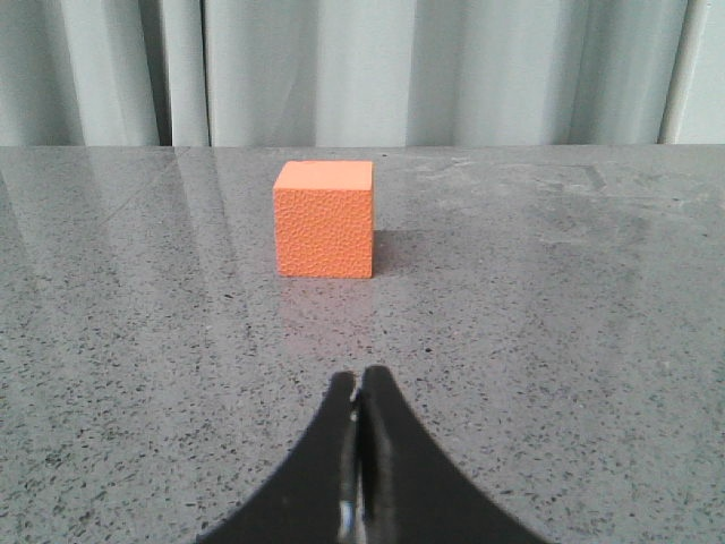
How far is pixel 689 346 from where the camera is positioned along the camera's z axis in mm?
285

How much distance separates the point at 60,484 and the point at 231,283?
15.8cm

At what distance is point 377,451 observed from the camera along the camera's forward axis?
0.274ft

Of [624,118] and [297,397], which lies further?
[624,118]

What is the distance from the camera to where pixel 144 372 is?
0.876 ft

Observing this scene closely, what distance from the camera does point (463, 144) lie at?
0.661 m

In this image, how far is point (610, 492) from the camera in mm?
202

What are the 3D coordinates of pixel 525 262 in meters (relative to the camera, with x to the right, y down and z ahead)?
(0.111, 0.002, 0.374)

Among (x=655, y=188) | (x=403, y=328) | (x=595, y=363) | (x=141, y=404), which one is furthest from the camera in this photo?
(x=655, y=188)

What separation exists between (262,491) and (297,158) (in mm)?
558

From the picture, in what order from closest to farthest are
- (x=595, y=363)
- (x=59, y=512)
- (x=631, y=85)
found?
(x=59, y=512) < (x=595, y=363) < (x=631, y=85)

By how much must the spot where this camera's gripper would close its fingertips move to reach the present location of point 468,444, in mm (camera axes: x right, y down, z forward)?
(41, 42, 107)

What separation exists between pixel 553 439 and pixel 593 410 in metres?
0.028

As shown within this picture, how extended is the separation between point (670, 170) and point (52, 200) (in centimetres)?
58.0

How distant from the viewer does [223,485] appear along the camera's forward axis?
20.6 centimetres

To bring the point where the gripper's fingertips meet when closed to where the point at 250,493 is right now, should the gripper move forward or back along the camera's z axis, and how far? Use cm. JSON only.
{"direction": "forward", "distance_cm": 8.6}

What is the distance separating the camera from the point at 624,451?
0.722ft

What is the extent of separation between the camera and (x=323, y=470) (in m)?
0.077

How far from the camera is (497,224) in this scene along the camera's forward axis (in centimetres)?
43.5

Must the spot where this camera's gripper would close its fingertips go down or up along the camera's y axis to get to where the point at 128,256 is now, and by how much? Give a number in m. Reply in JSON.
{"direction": "up", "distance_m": 0.034}

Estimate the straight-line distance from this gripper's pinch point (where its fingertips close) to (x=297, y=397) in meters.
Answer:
0.140

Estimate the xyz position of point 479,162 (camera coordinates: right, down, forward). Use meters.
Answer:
(0.128, -0.102, 0.593)

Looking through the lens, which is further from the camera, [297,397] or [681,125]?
[681,125]

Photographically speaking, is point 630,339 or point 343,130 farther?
point 343,130

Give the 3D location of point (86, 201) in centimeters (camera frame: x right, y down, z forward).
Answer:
(-23.5, -5.0, 48.6)

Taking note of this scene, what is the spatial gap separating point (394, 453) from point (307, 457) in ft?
0.042

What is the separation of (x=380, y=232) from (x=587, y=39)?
0.382 m
